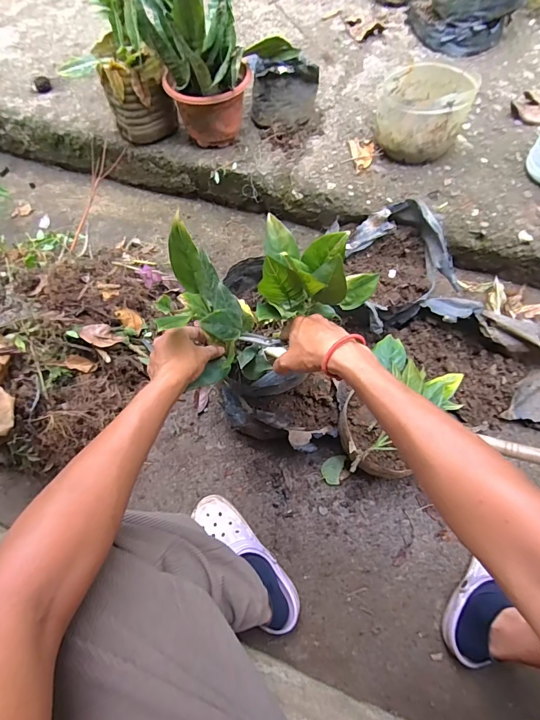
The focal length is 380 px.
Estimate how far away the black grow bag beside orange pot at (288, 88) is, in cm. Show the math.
Opposite edges: (287, 60), (286, 130)
True size ≈ 17.7 cm
Apparent size = √((287 - 286)² + (130 - 60)²) = 70 px
Distance = focal length × true size / apparent size = 380 × 17.7 / 70 = 96.1 cm
